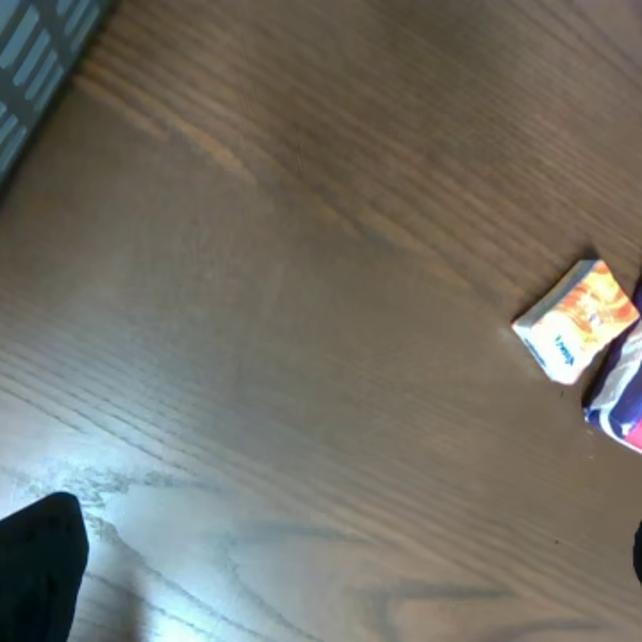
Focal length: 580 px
Question: A hand reaching in from which edge of the photo is less likely to knock the orange snack packet @ (585, 312), left or right?
(1) left
(2) right
Answer: 1

Question: Suppose a camera move to centre the orange snack packet @ (585, 312) is too large. Which side of centre will the orange snack packet @ (585, 312) end up on, left or right?
(1) left
(2) right
Answer: 1

